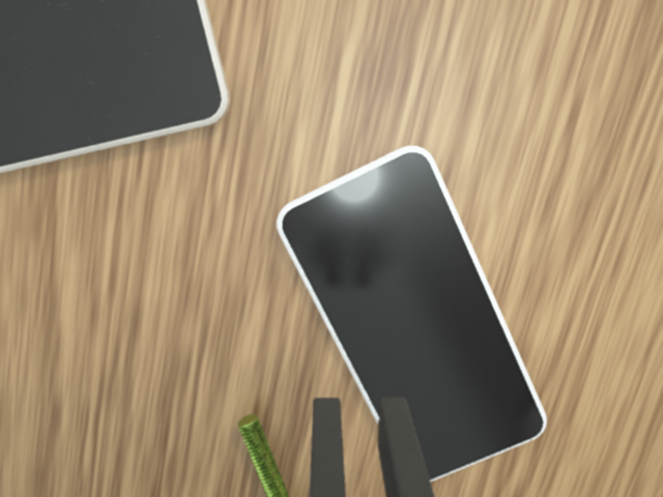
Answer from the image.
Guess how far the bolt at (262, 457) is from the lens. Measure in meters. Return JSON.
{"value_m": 0.230}

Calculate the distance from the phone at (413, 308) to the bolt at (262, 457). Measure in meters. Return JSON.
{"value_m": 0.098}

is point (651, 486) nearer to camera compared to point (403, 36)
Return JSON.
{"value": false}

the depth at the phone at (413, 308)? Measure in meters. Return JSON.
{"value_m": 0.218}

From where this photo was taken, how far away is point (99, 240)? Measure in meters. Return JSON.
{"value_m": 0.222}

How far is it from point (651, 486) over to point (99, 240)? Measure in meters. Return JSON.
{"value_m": 0.286}

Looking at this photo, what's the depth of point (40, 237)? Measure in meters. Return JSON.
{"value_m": 0.222}

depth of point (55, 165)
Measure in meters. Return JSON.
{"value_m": 0.215}

